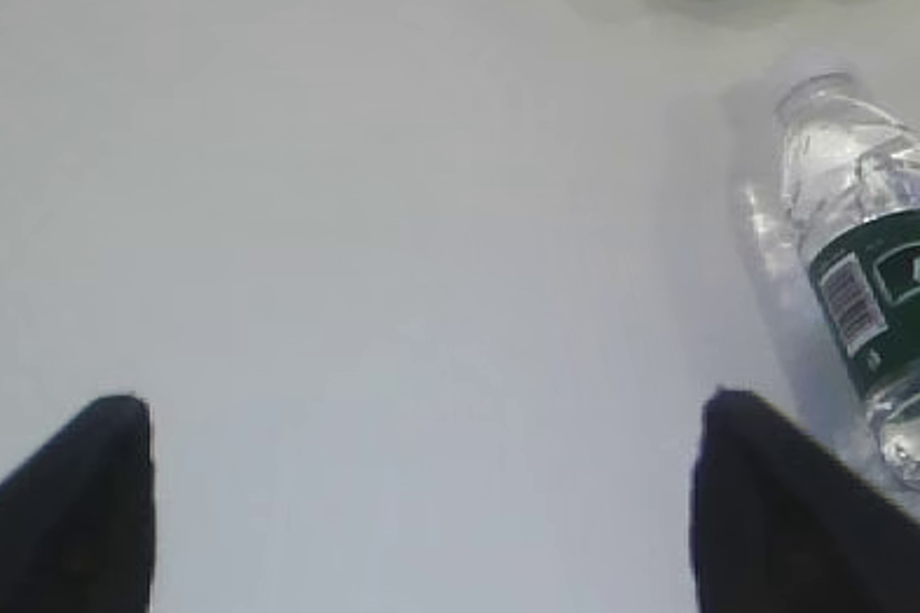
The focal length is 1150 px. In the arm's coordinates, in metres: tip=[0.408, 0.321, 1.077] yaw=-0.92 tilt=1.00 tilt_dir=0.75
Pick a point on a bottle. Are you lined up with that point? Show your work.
Bottle: at (904, 286)
Spot straight below the gripper: below the image
Gap right in the image ≈ 0.130 m
Gap up in the image ≈ 0.156 m
Image right, in the arm's axes = (cos(yaw), sin(yaw)) = (cos(-0.92), sin(-0.92)) = (0.606, -0.796)
Image up, in the arm's axes = (-sin(yaw), cos(yaw)) = (0.796, 0.606)
Move = gap right × image right + gap up × image up = 0.130 × (0.606, -0.796) + 0.156 × (0.796, 0.606) = (0.203, -0.009) m
New position = tip + move = (0.408, 0.321) + (0.203, -0.009) = (0.611, 0.312) m
Distance to move = √(0.203² + (-0.009)²) = 0.203 m
Lined up (within 0.02 m)? 0.203 ≥ 0.02, so no
